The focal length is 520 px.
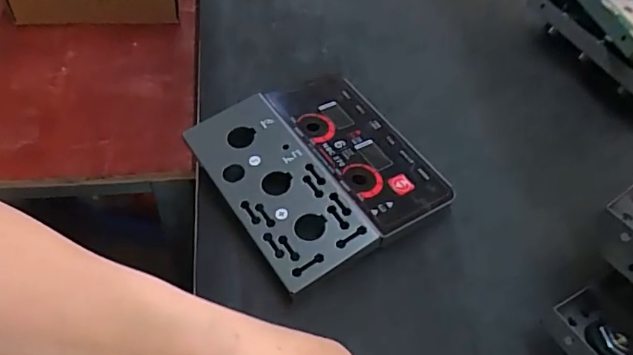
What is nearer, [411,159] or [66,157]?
[411,159]

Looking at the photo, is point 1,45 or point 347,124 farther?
point 1,45

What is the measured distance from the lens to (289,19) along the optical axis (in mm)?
525

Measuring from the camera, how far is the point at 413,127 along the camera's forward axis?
439 millimetres

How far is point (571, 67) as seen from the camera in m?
0.506

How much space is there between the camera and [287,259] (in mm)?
334

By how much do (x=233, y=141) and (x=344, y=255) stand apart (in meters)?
0.123

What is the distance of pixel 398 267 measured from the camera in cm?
35.3

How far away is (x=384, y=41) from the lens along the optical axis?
1.682 feet

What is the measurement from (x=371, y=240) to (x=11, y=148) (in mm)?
345

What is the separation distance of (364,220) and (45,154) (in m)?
0.297

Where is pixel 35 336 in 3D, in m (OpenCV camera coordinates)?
(-0.129, 0.073, 0.237)

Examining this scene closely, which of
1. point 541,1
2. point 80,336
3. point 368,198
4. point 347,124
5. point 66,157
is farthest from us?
point 541,1

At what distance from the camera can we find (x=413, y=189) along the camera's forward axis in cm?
37.7

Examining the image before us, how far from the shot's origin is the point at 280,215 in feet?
1.153

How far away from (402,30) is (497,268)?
1.082 ft

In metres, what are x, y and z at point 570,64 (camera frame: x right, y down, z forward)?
(0.250, -0.111, 0.509)

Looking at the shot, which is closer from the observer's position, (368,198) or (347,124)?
(368,198)

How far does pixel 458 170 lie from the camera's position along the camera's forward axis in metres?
0.417

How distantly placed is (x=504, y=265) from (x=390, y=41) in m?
0.255

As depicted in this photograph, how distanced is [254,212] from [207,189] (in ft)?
0.156

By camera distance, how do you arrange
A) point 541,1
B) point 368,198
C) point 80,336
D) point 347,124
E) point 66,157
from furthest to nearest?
point 541,1 → point 66,157 → point 347,124 → point 368,198 → point 80,336

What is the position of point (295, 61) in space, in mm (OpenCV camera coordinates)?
(-19, -106, 474)
